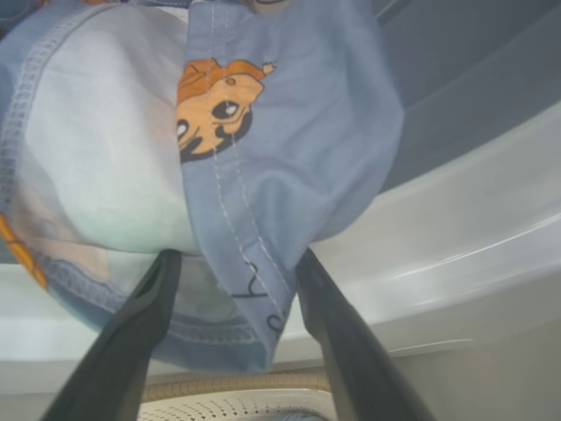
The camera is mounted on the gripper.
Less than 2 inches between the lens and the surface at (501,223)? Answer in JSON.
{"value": false}
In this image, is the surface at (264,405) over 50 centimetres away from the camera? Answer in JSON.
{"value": false}
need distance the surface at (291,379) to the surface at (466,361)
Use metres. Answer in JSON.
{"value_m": 0.244}
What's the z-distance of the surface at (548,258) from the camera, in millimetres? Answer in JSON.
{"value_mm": 111}
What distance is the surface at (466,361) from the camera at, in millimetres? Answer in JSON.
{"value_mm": 346}
